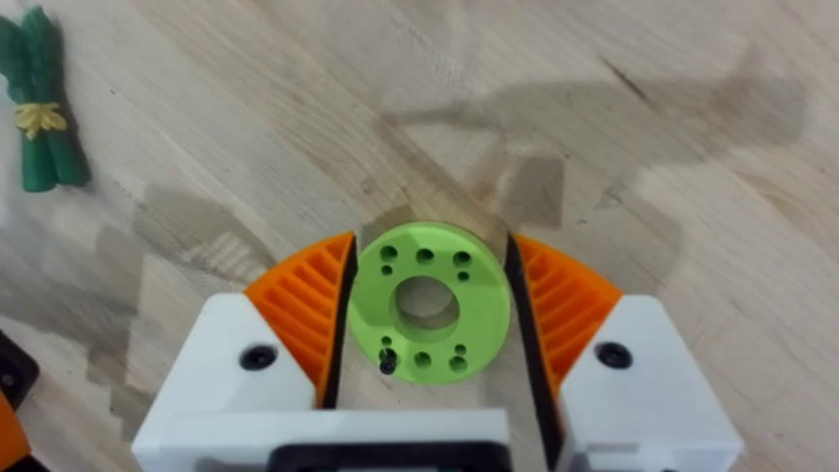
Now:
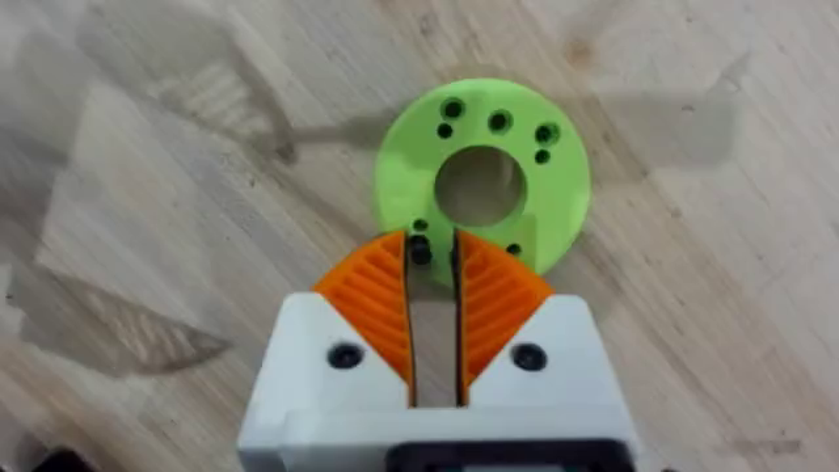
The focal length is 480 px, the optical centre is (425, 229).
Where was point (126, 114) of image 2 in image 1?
[170, 274]
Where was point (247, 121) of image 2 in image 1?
[252, 270]
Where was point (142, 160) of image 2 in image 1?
[185, 305]
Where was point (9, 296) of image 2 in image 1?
[112, 409]
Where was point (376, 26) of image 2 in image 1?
[331, 193]
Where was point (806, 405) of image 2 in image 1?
[744, 454]
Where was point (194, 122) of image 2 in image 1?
[216, 275]
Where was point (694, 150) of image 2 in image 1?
[594, 253]
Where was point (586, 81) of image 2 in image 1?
[495, 212]
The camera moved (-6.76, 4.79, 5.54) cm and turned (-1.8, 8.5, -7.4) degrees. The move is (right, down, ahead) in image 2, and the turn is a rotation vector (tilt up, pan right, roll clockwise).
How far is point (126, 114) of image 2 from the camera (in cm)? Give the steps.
Same point in image 1: (170, 274)
Lens distortion: small
Without the rotation = (170, 274) rotated by (1.8, -8.5, 7.4) degrees = (68, 221)
Disparity in y = 221 − 114 = 107 px
Pixels from centre = 221 − 229 = -8 px
Depth = (focal length × move down − pixels from centre × move ahead) ÷ disparity = (480 × 4.79 − (-8) × 5.54) ÷ 107 = (2299.2 − (-44.32)) ÷ 107 = 2343.52 ÷ 107 = 21.9 cm
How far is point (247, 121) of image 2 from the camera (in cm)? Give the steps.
Same point in image 1: (252, 270)
Lens distortion: small
Without the rotation = (252, 270) rotated by (1.8, -8.5, 7.4) degrees = (164, 228)
Disparity in y = 228 − 121 = 107 px
Pixels from centre = 228 − 229 = -1 px
Depth = (focal length × move down − pixels from centre × move ahead) ÷ disparity = (480 × 4.79 − (-1) × 5.54) ÷ 107 = (2299.2 − (-5.54)) ÷ 107 = 2304.74 ÷ 107 = 21.5 cm
